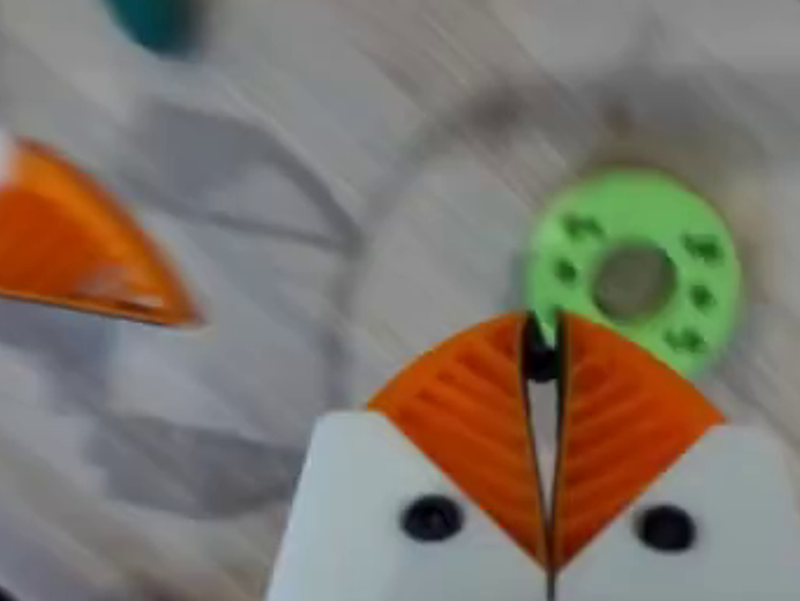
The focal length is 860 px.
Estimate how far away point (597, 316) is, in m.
0.363
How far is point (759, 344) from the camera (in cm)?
38.2
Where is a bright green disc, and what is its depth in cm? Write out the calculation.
Pixel: (635, 265)
Opposite edges: (533, 237), (739, 290)
Size in the image = √((739 − 533)² + (290 − 237)²) = 213 px
True size ≈ 8.8 cm
Distance = focal length × true size / size in the image = 860 × 8.8 / 213 = 35.5 cm
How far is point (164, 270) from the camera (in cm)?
21.8
